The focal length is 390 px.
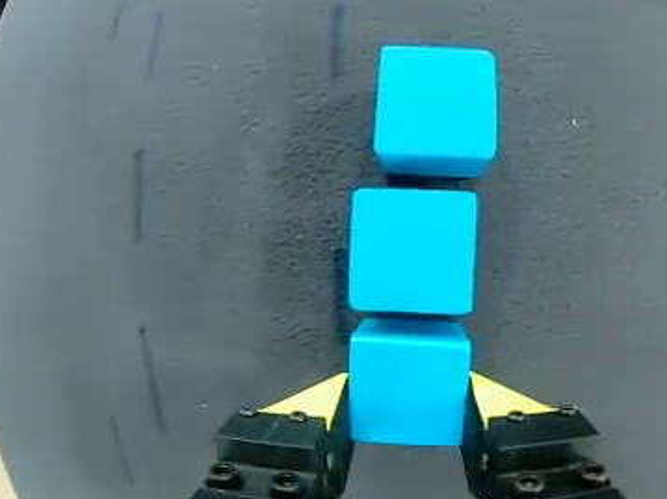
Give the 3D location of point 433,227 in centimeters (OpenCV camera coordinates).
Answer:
(2.4, -0.5, 9.0)

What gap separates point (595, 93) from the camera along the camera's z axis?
0.342 ft

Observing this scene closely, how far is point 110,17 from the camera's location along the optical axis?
0.152m

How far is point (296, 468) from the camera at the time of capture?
74 mm

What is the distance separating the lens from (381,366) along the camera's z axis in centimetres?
9.6

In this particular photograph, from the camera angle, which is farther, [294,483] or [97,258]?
[97,258]

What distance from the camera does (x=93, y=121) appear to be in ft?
0.497

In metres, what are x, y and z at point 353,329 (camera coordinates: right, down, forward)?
(0.006, 0.026, 0.125)

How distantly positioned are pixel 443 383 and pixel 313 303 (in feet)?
0.169

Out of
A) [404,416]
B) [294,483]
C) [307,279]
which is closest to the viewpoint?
[294,483]

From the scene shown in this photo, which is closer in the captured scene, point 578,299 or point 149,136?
point 578,299

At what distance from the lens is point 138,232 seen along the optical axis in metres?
0.144

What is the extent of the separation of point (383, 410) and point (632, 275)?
0.093m

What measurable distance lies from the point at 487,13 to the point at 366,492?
18.0 cm

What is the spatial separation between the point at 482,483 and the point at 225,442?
0.190 feet

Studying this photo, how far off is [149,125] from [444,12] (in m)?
0.122

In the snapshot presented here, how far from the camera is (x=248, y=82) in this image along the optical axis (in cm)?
13.3

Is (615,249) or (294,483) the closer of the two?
(294,483)

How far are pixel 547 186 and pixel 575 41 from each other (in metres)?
0.057

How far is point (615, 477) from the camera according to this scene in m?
0.103

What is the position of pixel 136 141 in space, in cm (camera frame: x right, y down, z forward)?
(-8.4, -4.3, 14.5)

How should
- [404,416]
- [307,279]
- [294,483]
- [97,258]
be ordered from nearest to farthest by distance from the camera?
[294,483]
[404,416]
[307,279]
[97,258]

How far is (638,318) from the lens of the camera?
102mm
